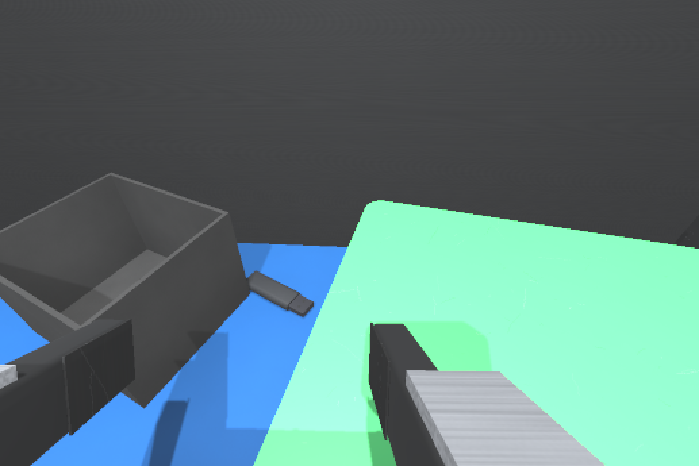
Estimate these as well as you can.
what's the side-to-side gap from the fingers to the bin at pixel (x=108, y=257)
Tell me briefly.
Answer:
Should be 13 centimeters to the left.
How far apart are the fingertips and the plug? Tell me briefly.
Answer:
10 centimeters, roughly.
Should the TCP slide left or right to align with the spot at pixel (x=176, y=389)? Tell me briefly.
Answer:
Looks like left.
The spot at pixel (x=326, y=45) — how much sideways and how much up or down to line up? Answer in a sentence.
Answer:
The move is 3 centimeters to the right and 26 centimeters up.
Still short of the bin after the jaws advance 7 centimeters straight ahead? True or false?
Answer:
True
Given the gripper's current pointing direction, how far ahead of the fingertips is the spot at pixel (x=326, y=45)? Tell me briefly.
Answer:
About 34 centimeters.
